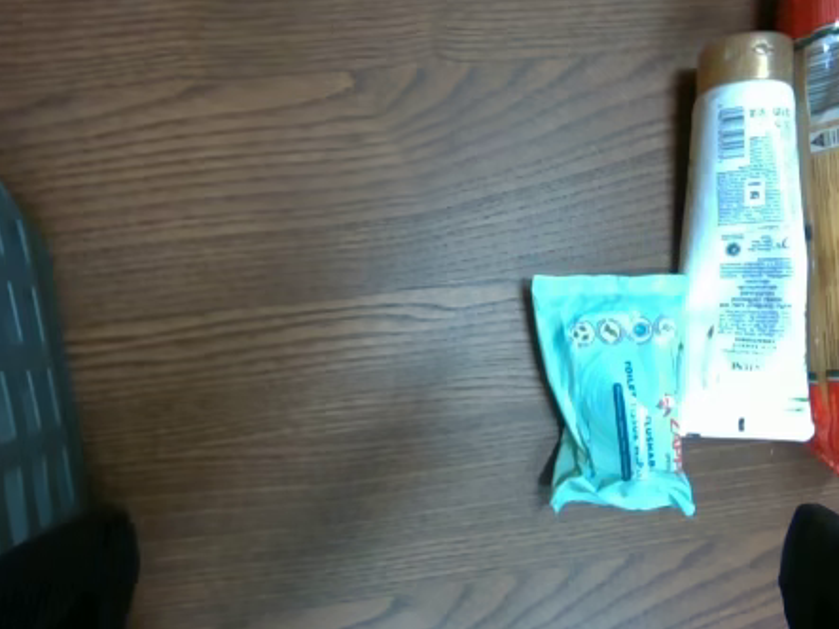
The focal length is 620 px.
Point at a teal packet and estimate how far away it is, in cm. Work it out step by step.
Position in the image: (608, 317)
Endpoints: (609, 276), (617, 506)
Span in pixels = sqrt((617 - 609)**2 + (506 - 276)**2) = 230 px
Actual span ~ 12.0 cm
Depth = focal length * actual span / span in pixels = 620 * 12.0 / 230 = 32.3 cm
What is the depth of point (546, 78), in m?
0.347
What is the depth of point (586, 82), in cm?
35.0
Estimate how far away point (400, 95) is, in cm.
33.7
